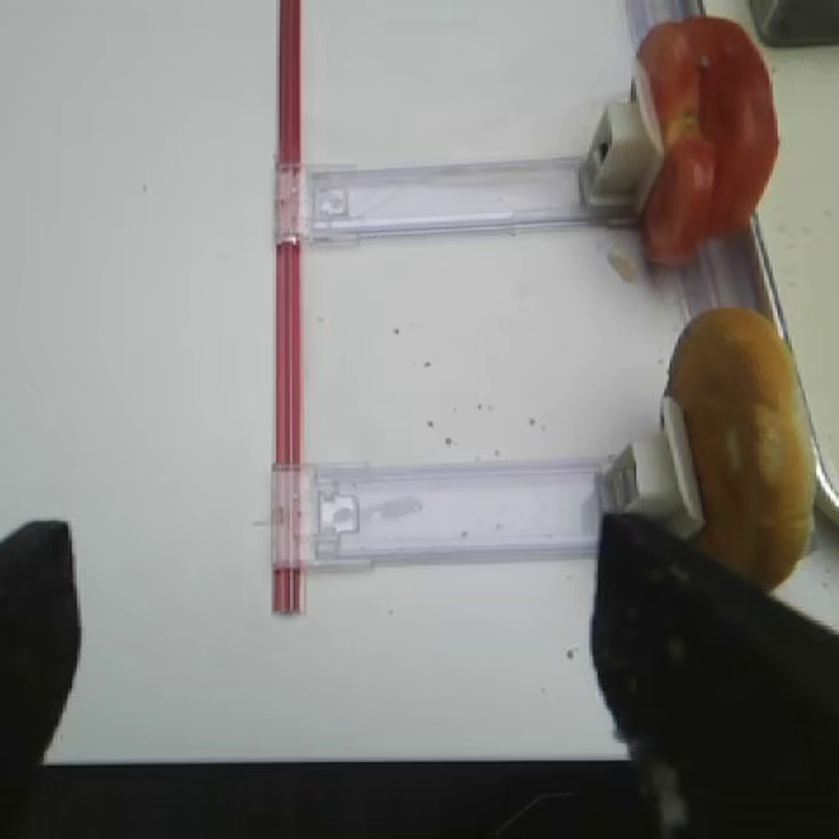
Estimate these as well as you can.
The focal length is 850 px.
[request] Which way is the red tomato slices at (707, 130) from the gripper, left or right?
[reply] right
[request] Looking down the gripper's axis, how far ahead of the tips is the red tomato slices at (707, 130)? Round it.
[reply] 22 cm
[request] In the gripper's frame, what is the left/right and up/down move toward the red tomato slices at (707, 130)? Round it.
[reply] 14 cm right, 4 cm up
